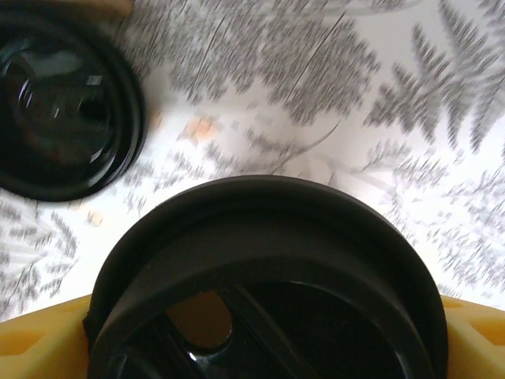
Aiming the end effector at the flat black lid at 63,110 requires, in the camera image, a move up.
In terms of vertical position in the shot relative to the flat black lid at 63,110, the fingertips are further down.
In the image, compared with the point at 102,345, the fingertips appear higher.
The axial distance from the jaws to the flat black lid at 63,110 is 9 cm.
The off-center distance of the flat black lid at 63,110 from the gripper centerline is 10 cm to the left.
